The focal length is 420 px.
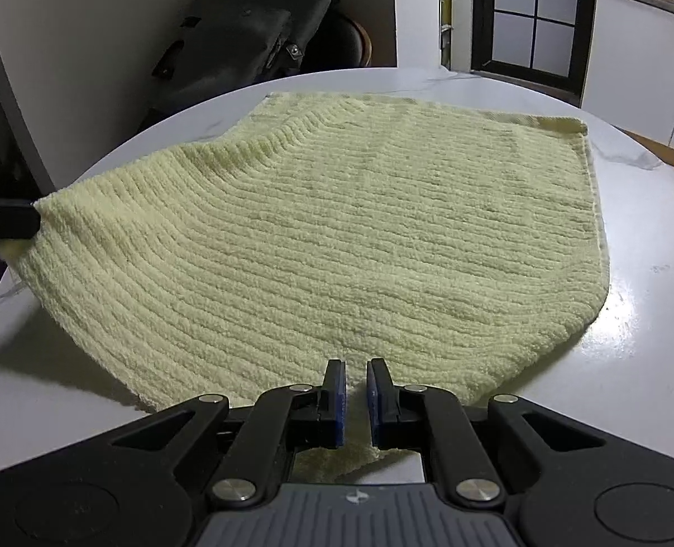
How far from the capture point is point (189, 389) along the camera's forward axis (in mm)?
176

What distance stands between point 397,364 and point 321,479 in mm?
62

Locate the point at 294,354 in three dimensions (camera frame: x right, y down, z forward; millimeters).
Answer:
(-19, 37, 186)

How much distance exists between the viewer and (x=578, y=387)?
0.157 metres

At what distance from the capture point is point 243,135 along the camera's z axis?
1.151ft

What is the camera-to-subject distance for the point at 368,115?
13.77 inches

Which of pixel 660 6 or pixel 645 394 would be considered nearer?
pixel 645 394

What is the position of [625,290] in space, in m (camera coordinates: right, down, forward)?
(0.160, 0.010, 0.190)

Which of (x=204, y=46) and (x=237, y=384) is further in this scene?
(x=204, y=46)

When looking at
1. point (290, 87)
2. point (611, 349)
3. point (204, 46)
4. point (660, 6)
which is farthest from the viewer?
point (660, 6)

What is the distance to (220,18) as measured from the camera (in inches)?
27.55

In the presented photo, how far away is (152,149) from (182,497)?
1.252 ft

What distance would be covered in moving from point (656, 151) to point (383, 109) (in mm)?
1894

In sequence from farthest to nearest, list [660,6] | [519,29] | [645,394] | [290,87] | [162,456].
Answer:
1. [519,29]
2. [660,6]
3. [290,87]
4. [645,394]
5. [162,456]

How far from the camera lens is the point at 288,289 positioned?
8.44 inches

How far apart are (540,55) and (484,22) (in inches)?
15.43

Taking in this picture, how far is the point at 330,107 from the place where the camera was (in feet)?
1.212

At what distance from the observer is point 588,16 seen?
1635mm

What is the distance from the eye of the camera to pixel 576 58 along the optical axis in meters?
1.847

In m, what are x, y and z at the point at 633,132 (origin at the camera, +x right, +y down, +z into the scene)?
(1.391, -0.671, 1.508)

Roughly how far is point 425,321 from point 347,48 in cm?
68.5

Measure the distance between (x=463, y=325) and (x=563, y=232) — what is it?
98mm

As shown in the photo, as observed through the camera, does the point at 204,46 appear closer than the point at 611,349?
No
